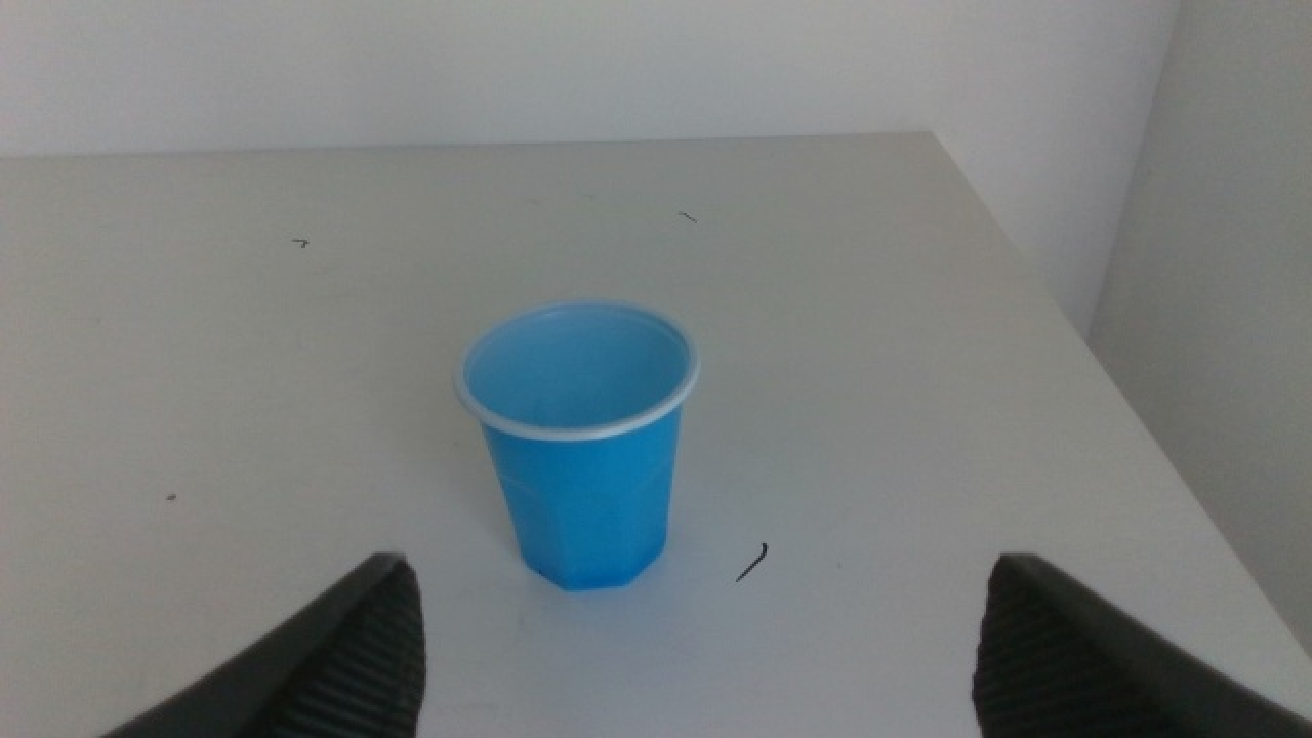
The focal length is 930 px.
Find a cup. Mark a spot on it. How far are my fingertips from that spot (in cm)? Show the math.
Where the fingertips would meet: pixel (708, 614), depth ≈ 11.9 cm
Cup: pixel (577, 378), depth ≈ 31.8 cm
Forward = object depth - fingertip depth = 31.8 - 11.9 = 19.9 cm
Right of the fingertips ≈ -3.4 cm
Down from the fingertips ≈ -2.8 cm
Total distance = √(forward² + right² + down²) = √(19.9² + (-3.4)² + (-2.8)²) = 20.4 cm
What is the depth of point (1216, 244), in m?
0.587
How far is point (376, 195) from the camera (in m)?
0.557
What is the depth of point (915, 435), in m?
0.368
